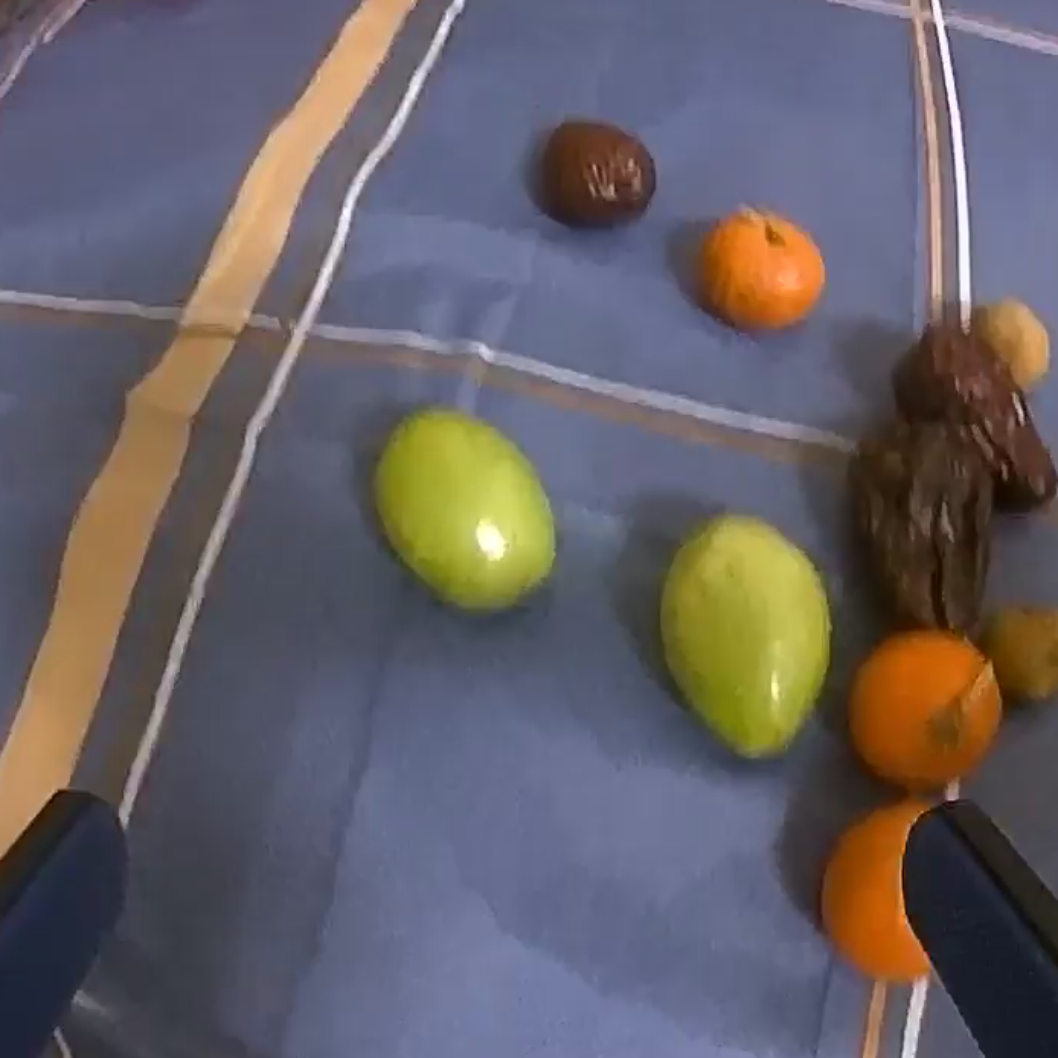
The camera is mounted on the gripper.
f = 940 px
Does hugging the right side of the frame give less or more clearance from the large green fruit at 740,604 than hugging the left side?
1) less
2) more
1) less
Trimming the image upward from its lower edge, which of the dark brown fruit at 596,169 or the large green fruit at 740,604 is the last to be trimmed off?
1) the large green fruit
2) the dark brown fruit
2) the dark brown fruit
